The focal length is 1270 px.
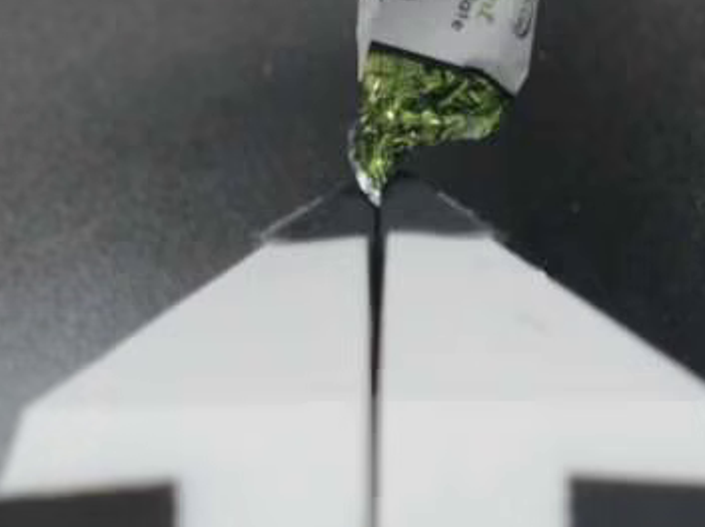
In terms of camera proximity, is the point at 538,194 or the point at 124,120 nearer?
the point at 538,194

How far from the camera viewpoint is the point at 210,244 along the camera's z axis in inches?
15.40

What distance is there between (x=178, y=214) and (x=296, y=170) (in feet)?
0.130

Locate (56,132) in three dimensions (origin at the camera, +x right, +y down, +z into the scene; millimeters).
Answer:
(-98, -44, 423)

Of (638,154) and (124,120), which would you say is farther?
(124,120)

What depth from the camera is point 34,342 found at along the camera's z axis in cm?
39.3

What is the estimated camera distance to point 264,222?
1.277ft

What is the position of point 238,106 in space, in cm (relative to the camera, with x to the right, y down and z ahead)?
(-3.7, -5.1, 40.9)

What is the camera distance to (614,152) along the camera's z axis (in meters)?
0.369

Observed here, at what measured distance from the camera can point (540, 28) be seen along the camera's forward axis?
392 millimetres

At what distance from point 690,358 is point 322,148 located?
129 millimetres

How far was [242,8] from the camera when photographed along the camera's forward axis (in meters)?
0.424

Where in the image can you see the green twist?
(410, 108)

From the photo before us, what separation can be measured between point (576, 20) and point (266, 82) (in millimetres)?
100

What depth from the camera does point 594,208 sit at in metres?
0.364

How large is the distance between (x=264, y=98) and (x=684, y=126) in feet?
0.431

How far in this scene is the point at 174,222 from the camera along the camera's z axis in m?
0.398
